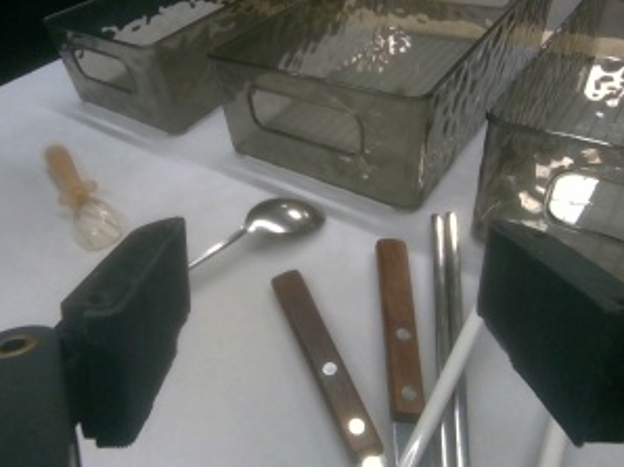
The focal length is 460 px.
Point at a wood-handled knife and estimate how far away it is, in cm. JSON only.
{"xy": [357, 428], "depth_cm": 17.5}
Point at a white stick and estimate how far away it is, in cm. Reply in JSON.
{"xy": [428, 426], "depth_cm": 17.0}
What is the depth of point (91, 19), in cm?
42.9
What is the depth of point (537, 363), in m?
0.081
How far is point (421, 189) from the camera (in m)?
0.266
